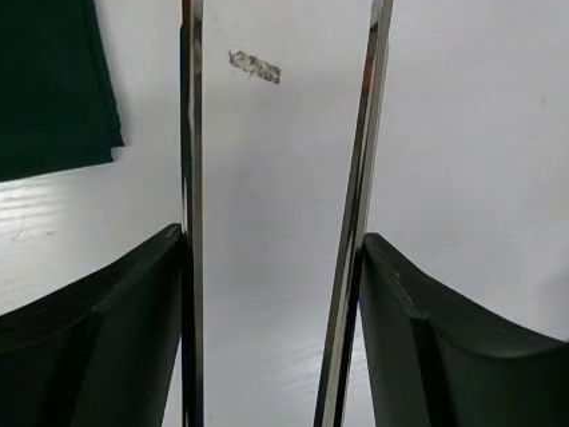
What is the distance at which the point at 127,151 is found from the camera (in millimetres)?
263

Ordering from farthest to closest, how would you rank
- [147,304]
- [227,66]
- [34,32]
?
[227,66], [34,32], [147,304]

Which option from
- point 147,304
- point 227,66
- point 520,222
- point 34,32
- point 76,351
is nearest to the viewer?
point 76,351

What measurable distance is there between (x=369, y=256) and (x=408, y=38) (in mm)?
225

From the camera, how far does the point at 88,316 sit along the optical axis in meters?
0.085

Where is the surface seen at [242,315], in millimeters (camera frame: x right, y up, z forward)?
(-23, -55, 291)

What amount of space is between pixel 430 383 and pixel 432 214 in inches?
10.52

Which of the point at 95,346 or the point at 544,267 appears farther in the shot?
the point at 544,267

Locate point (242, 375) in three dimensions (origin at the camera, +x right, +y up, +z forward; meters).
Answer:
(-0.023, -0.089, 0.294)

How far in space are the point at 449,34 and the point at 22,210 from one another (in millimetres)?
263

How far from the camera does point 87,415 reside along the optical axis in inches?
3.17

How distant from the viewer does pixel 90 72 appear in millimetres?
246

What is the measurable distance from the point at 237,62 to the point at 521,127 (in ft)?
0.648

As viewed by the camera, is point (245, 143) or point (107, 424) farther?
point (245, 143)

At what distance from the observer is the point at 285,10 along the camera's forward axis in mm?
284

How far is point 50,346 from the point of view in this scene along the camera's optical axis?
69mm

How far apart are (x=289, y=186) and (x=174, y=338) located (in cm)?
16.7

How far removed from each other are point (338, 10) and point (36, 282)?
0.706 feet

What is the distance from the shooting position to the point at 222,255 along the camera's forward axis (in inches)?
11.18

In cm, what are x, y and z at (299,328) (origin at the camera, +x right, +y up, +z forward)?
(0.9, -6.5, 30.3)

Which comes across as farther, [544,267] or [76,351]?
[544,267]

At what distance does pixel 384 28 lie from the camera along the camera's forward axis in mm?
304

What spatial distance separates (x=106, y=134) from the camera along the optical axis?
25.0 cm
